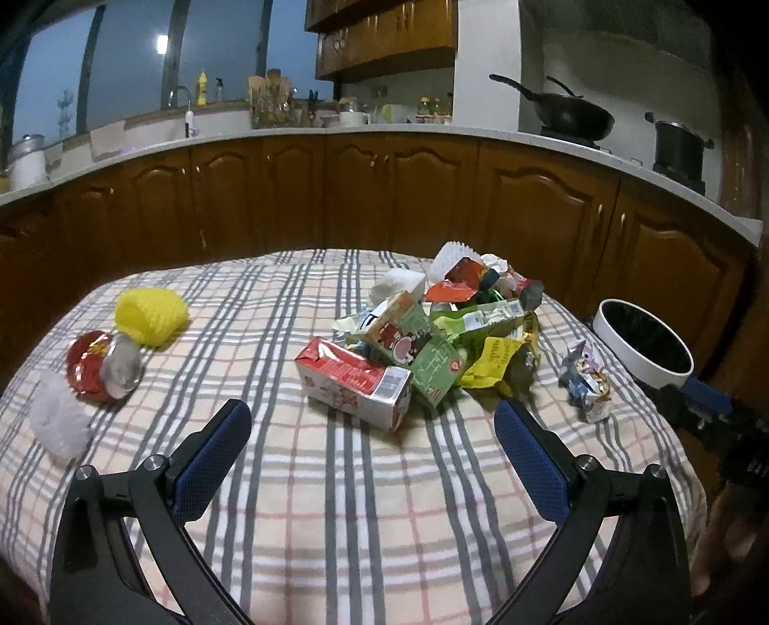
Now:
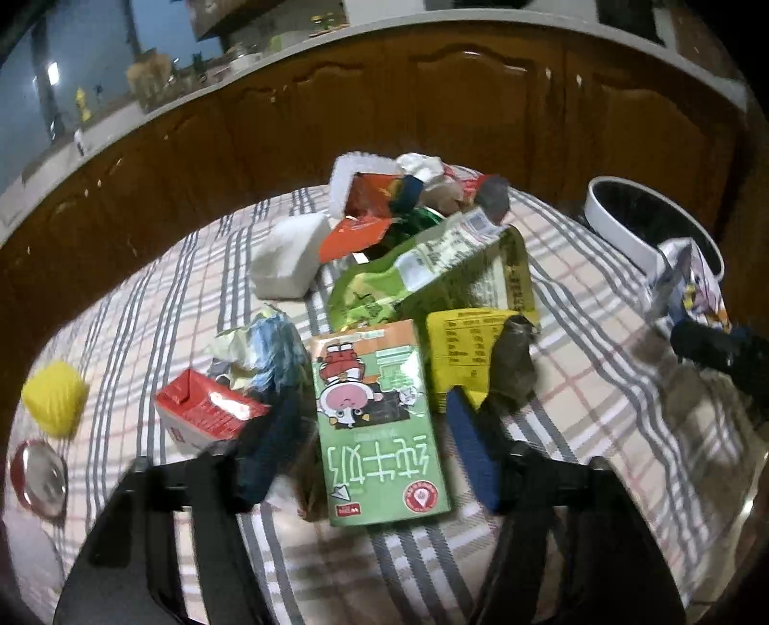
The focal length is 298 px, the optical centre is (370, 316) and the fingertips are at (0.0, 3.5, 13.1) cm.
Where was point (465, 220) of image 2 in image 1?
[507, 305]
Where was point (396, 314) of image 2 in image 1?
[462, 340]
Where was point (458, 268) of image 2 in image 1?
[500, 326]
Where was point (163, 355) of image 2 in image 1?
[283, 322]
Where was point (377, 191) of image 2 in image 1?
[475, 272]
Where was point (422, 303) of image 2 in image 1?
[474, 341]
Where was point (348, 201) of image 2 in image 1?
[449, 271]
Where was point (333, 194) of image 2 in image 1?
[435, 264]
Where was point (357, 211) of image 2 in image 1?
[454, 279]
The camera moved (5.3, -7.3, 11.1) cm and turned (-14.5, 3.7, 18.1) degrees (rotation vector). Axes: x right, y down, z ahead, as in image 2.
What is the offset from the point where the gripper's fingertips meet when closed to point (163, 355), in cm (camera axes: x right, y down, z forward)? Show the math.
In image 1: (283, 322)
Lens distortion: too large to triangulate
Depth by eye ≈ 21.1 cm
Right of the camera ≈ -18.1 cm
Down from the camera ≈ 3.4 cm
Offset = (right, down, depth) − fingertips = (-18.1, 3.4, 21.1) − (0.0, 3.5, 13.1) = (-18.1, -0.1, 8.0) cm
Between the fingers? no
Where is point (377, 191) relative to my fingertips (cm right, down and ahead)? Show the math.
In image 1: (475, 272)
Lens distortion: too large to triangulate
Depth by eye ≈ 16.9 cm
Right of the camera ≈ 0.4 cm
Down from the camera ≈ -7.6 cm
Offset = (right, down, depth) − fingertips = (0.4, -7.6, 16.9) − (0.0, 3.5, 13.1) = (0.4, -11.1, 3.8) cm
Between the fingers? no
